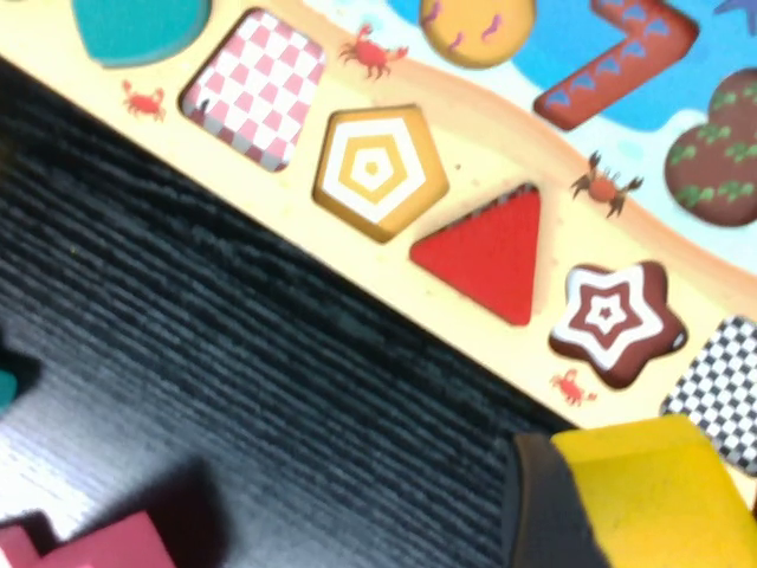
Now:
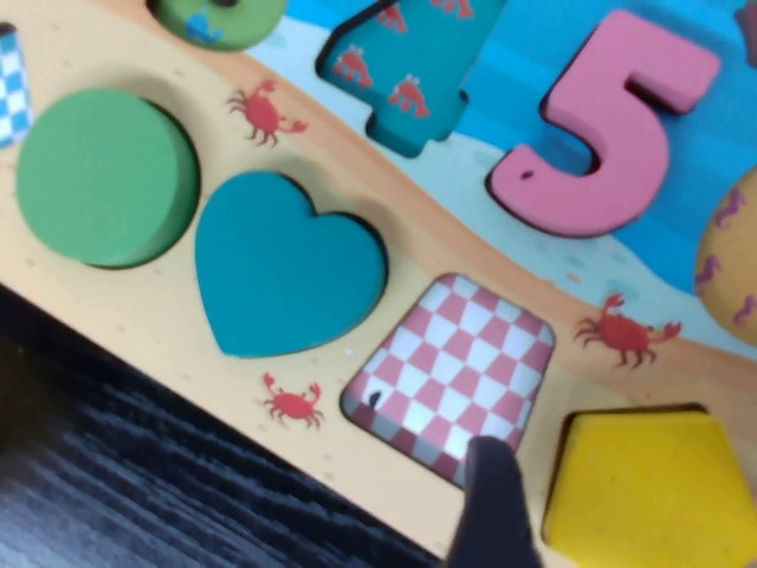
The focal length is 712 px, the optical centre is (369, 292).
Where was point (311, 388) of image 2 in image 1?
[157, 92]
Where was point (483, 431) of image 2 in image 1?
[279, 129]
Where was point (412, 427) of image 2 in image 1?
[231, 126]
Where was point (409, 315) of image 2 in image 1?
[229, 41]
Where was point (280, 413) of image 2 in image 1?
[136, 110]
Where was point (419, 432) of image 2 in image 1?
[236, 130]
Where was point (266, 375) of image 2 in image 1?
[125, 81]
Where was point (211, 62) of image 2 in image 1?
out of view
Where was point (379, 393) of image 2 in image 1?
[208, 100]
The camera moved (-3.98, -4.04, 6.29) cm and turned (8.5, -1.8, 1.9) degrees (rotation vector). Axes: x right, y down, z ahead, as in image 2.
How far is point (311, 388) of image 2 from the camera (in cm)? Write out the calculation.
In image 1: (157, 92)
Lens distortion: small
Without the rotation = (157, 92) rotated by (-8.5, 1.8, -1.9) degrees = (182, 210)
Parallax in y = 210 - 388 = -178 px
Pixels from centre = 210 - 292 = -82 px
Depth = (focal length × move down - pixels from centre × move ahead) / parallax = (712 × (-4.04) - (-82) × 6.29) / (-178) = (-2876.48 - (-515.78)) / (-178) = -2360.7 / (-178) = 13.3 cm
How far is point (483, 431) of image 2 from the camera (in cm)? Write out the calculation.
In image 1: (279, 129)
Lens distortion: small
Without the rotation = (279, 129) rotated by (-8.5, 1.8, -1.9) degrees = (300, 240)
Parallax in y = 240 - 431 = -191 px
Pixels from centre = 240 - 292 = -52 px
Depth = (focal length × move down - pixels from centre × move ahead) / parallax = (712 × (-4.04) - (-52) × 6.29) / (-191) = (-2876.48 - (-327.08)) / (-191) = -2549.4 / (-191) = 13.3 cm
